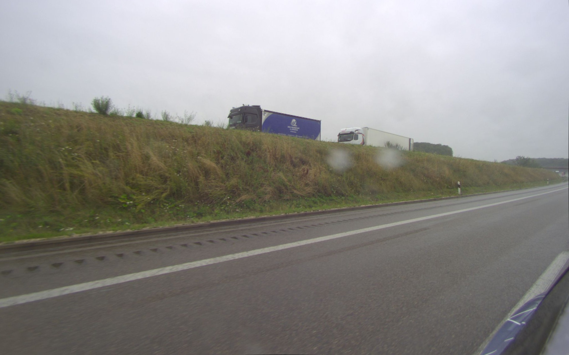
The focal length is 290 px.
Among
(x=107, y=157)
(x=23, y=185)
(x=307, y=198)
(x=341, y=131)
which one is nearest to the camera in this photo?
(x=23, y=185)

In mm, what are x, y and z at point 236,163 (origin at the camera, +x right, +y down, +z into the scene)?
(-2033, -468, 13453)

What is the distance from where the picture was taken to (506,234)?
7372mm

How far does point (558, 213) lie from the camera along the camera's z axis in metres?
11.8

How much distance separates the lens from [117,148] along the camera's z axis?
1148cm

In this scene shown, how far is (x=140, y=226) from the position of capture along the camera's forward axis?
7659mm

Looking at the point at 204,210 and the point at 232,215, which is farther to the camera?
the point at 204,210

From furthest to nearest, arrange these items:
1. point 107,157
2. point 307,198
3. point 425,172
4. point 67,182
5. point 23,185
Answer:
point 425,172
point 307,198
point 107,157
point 67,182
point 23,185

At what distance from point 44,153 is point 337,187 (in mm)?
13689

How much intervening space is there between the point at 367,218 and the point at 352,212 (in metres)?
1.34

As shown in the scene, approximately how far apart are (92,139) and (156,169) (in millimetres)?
2600

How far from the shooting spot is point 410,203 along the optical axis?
15.4 meters

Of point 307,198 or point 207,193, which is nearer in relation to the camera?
point 207,193

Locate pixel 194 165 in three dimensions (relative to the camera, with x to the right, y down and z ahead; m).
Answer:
(-3.53, -0.33, 12.05)

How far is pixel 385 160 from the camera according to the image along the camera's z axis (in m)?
26.2

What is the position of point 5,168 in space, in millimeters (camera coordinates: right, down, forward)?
(-8365, -155, 8949)

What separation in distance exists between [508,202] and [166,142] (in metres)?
18.2

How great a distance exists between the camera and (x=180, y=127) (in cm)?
1636

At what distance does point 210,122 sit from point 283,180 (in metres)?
7.58

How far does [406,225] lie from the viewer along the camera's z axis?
8.66m

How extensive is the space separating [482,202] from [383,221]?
36.1 feet

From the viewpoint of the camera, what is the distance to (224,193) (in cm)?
1221

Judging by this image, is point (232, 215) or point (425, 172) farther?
point (425, 172)
